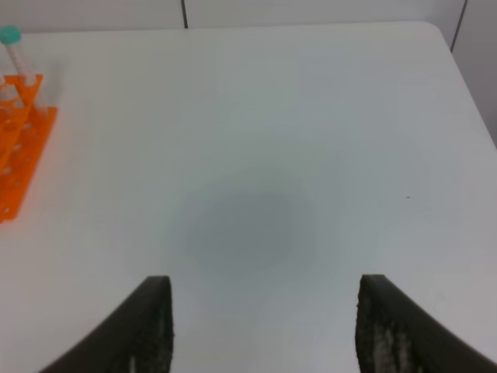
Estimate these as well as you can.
vertical offset of the teal cap from the tool axis in the end effector's frame in millimetres?
A correction of 34 mm up.
The teal cap, relative to the gripper: left side or right side?
Pretty sure it's left.
How far must the jaws travel forward to reach the level of the teal cap in millimetres?
384 mm forward.
